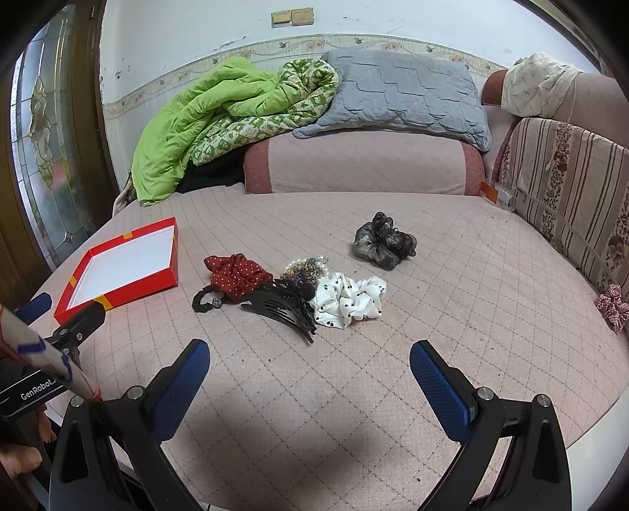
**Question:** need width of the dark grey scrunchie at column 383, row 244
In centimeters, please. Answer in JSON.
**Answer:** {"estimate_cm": 8.4}

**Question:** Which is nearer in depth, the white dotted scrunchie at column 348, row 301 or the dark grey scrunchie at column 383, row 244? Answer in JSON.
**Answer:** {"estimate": "white dotted scrunchie"}

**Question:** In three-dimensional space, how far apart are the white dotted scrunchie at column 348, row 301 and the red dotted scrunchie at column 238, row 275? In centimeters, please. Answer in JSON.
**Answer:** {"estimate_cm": 15.2}

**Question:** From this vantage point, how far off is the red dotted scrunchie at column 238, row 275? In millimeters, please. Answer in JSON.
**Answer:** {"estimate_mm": 311}

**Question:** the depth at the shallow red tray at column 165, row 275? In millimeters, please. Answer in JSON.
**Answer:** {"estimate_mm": 308}

